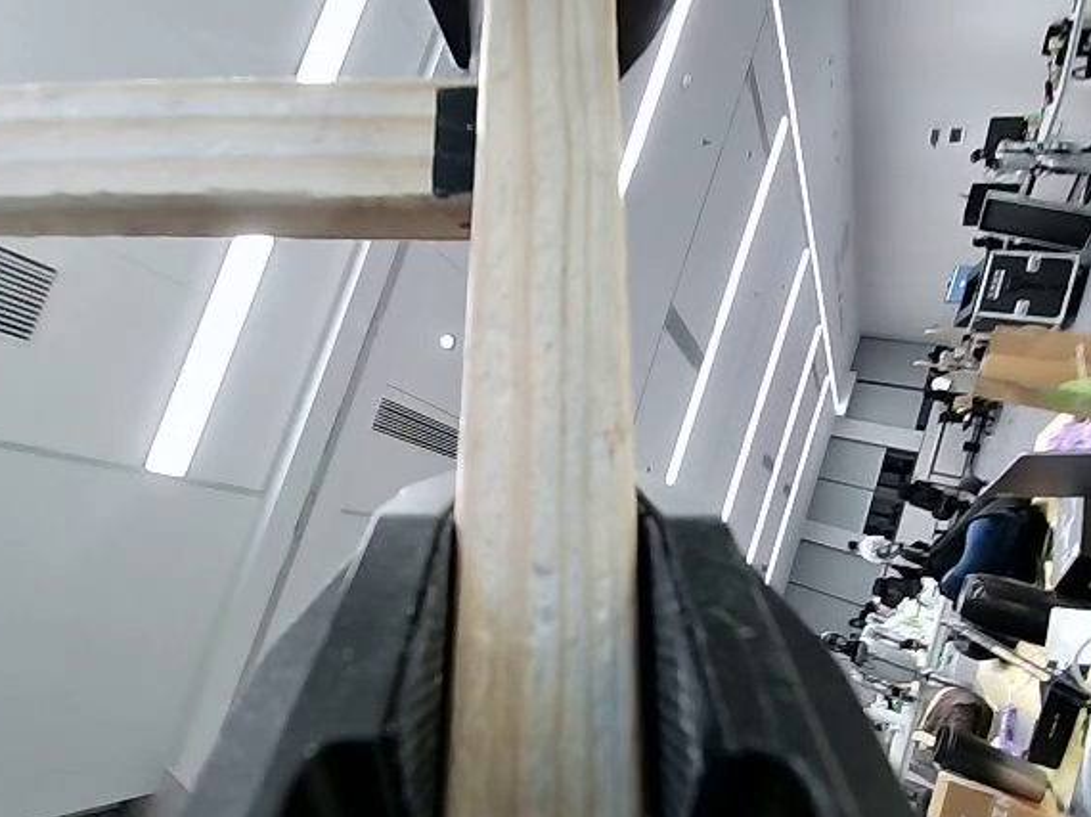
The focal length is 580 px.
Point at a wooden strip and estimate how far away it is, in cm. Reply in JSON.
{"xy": [234, 157], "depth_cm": 12.1}
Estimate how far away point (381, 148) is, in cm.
11.9
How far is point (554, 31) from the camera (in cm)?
10.3
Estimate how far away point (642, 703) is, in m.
0.068
